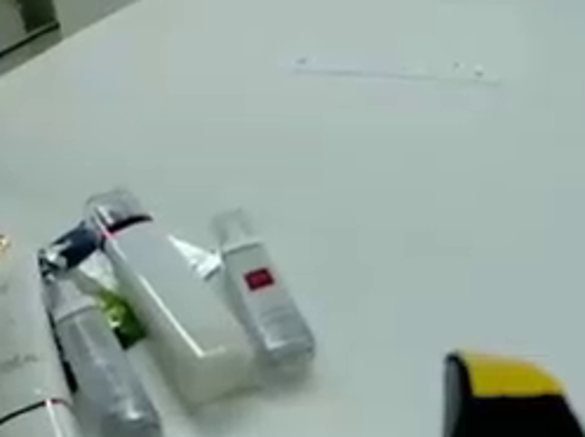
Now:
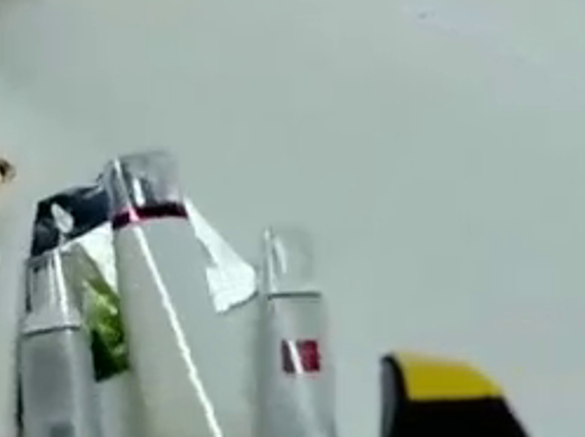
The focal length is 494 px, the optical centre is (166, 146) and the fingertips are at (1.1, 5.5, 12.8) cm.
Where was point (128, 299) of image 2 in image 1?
[127, 290]
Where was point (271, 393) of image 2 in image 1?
[246, 309]
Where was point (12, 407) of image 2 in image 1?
[60, 368]
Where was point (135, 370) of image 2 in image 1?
[149, 333]
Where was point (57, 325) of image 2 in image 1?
[78, 309]
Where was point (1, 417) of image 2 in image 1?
[52, 377]
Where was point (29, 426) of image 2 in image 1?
[78, 375]
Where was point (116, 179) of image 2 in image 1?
[93, 218]
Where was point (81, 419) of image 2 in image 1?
[115, 358]
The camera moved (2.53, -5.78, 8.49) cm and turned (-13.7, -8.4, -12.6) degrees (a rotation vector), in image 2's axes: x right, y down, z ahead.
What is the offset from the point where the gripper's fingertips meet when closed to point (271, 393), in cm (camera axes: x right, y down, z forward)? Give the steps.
Match in image 1: (246, 309)
Lens distortion: too large to triangulate
Depth by eye: about 16.4 cm
Right of the camera: about 3.9 cm
Down from the camera: about 9.2 cm
From the fingertips = (right, down, depth) - fingertips = (3.9, 9.2, 16.4) - (1.1, 5.5, 12.8) = (2.8, 3.7, 3.6) cm
Would the fingertips close on that exact spot? no
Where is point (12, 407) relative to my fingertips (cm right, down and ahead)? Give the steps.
Match in image 1: (60, 368)
Lens distortion: too large to triangulate
Depth by eye: about 17.1 cm
Right of the camera: about -6.2 cm
Down from the camera: about 10.5 cm
From the fingertips = (right, down, depth) - fingertips = (-6.2, 10.5, 17.1) - (1.1, 5.5, 12.8) = (-7.3, 5.0, 4.3) cm
Would the fingertips close on that exact spot? no
